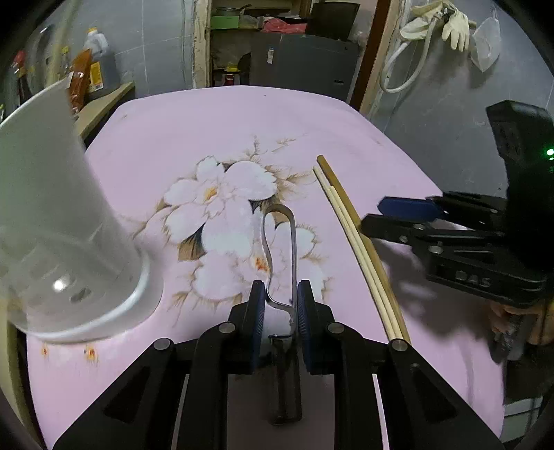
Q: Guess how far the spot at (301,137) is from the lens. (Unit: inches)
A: 9.5 inches
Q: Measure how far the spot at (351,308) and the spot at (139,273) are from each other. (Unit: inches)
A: 5.3 inches
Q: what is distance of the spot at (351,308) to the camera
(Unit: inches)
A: 5.1 inches
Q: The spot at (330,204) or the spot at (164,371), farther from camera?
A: The spot at (330,204)
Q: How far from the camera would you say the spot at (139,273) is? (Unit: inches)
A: 4.0 inches
